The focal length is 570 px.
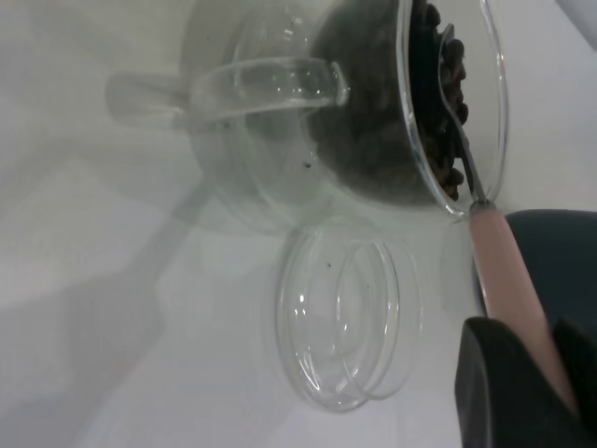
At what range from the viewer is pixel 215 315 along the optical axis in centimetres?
21.8

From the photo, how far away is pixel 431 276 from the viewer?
362 mm

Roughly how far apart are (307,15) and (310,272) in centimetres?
11.9

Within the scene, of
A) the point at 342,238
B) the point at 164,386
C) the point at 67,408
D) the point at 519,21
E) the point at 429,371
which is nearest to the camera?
the point at 67,408

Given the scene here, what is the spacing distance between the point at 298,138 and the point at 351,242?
71 millimetres

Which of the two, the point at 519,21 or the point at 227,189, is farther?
the point at 519,21

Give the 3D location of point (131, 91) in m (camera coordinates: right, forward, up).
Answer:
(-0.058, 0.191, 0.046)

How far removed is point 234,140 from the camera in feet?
0.74

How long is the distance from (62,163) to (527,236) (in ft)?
1.02

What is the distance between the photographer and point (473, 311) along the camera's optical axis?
16.08 inches

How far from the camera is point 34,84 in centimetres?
16.5

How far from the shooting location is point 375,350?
1.005 ft

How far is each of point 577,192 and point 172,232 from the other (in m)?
0.56

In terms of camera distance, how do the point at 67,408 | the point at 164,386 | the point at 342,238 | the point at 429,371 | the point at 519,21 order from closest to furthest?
the point at 67,408 < the point at 164,386 < the point at 342,238 < the point at 429,371 < the point at 519,21

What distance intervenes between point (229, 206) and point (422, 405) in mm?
195

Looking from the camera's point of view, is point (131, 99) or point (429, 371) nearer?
point (131, 99)

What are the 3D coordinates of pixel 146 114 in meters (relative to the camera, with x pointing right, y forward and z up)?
(-0.054, 0.196, 0.040)

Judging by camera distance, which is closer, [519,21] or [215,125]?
[215,125]

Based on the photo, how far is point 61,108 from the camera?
172 mm

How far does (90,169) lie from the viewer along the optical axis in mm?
179

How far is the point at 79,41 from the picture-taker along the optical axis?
0.18 metres

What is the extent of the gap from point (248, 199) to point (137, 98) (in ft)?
0.20

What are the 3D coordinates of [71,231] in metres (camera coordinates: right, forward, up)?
(-0.070, 0.173, 0.000)
